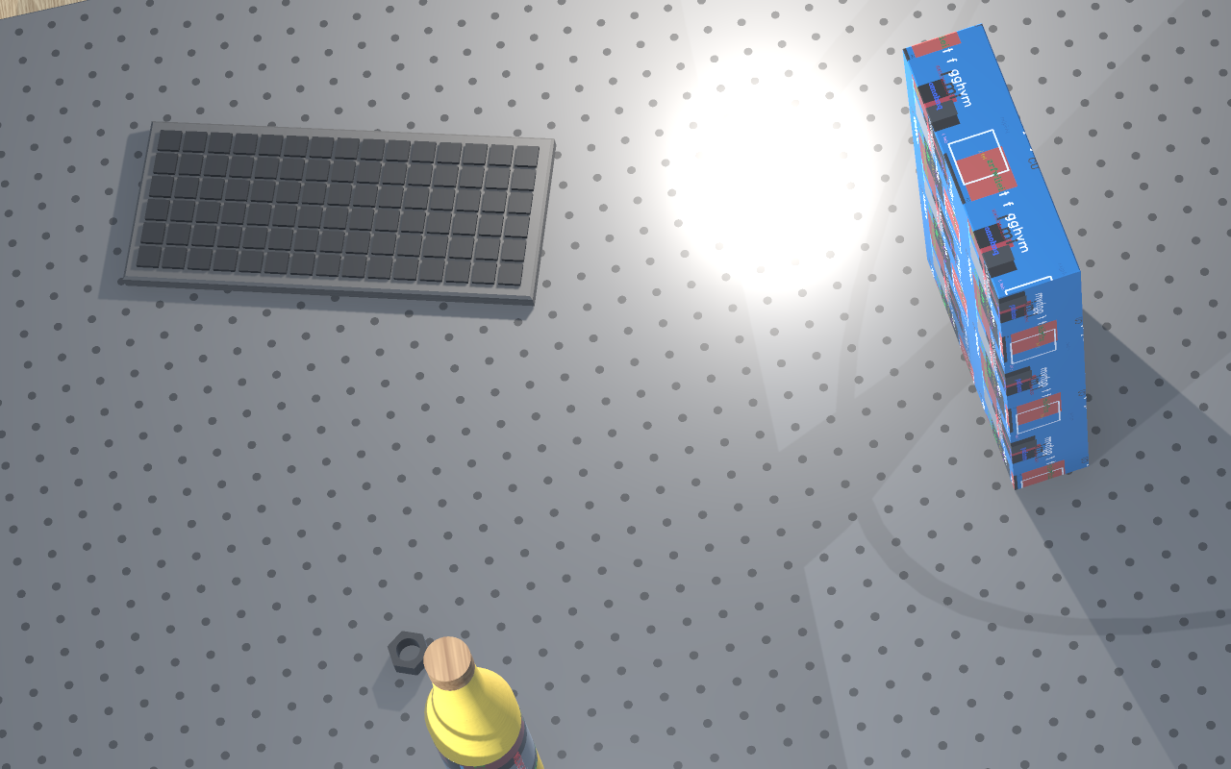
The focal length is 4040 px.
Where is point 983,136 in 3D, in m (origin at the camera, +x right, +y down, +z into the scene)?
(0.232, -0.157, 2.550)

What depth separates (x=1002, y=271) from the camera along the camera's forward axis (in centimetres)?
250.8

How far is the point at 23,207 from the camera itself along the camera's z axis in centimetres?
296.5

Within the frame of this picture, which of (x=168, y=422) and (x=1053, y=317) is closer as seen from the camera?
(x=1053, y=317)

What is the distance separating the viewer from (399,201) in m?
2.909

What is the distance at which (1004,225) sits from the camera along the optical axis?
2.521 m

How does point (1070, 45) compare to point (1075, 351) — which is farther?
point (1070, 45)

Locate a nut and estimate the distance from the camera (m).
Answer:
[400,645], 2.773 m

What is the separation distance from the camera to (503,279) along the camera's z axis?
2.872m

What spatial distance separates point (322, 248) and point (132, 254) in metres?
0.141

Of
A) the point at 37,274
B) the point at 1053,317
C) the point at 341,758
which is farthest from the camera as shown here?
the point at 37,274

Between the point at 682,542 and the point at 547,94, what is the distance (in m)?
0.372

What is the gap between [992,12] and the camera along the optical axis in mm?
2934

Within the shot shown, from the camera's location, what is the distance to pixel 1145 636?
271.8cm

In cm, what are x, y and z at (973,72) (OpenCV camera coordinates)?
(22.8, -19.9, 257.0)

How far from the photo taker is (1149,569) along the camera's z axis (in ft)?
8.981

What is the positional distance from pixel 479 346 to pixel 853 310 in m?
0.267

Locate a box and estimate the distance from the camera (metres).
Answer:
(999, 256), 2.513 metres

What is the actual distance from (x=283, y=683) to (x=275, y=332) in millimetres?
270
